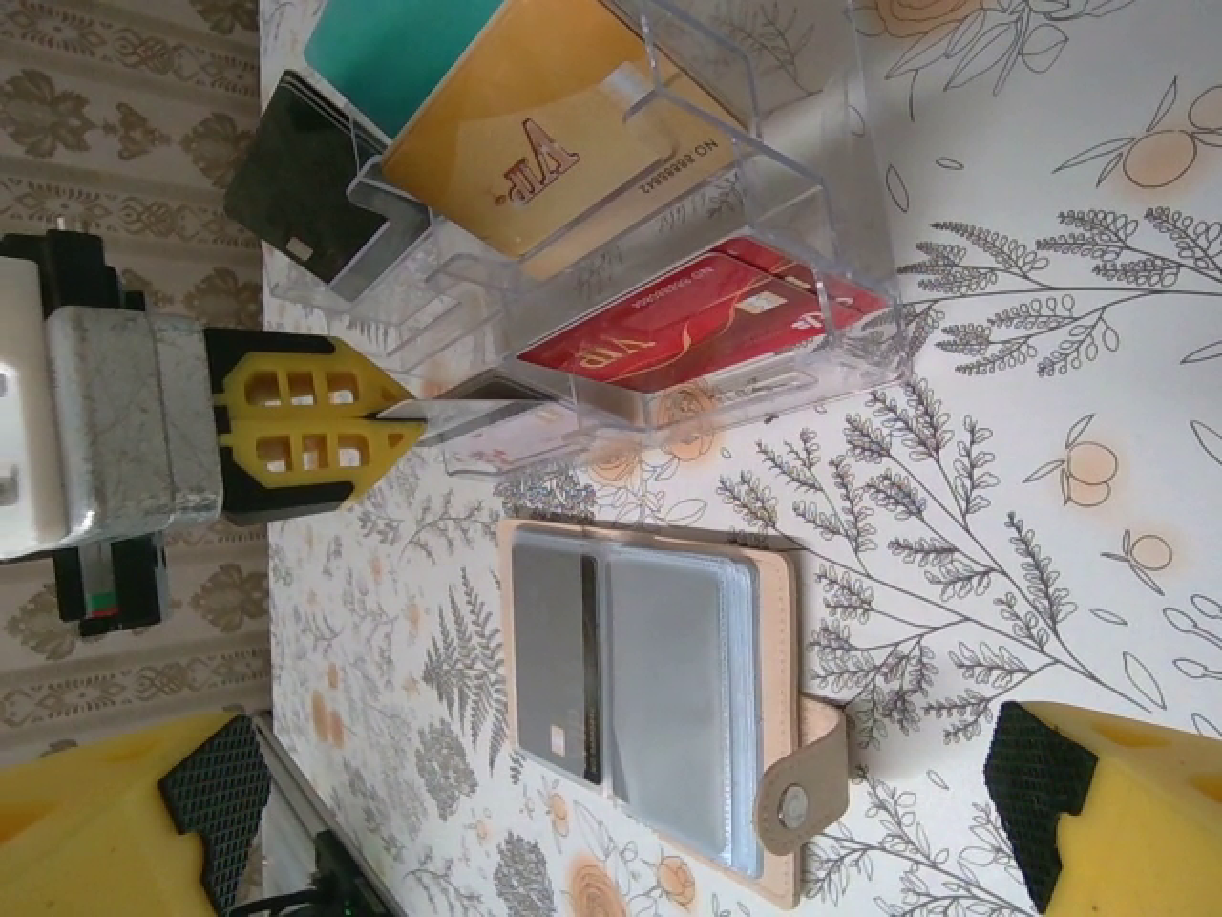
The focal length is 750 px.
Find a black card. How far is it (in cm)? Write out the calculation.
Location: (308, 180)
Endpoints: (255, 140), (380, 227)
Apparent size = √((380 - 255)² + (227 - 140)²) = 152 px
Real size ≈ 4.6 cm
Distance from the camera = focal length · real size / apparent size = 750 · 4.6 / 152 = 22.7 cm
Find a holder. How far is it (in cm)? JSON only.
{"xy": [772, 688], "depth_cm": 21.5}
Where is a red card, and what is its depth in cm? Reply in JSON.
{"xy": [688, 327], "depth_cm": 20.1}
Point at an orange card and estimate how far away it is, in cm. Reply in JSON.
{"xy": [537, 144], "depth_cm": 17.7}
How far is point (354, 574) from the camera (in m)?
0.504
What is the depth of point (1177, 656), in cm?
14.3
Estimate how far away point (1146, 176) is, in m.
0.144
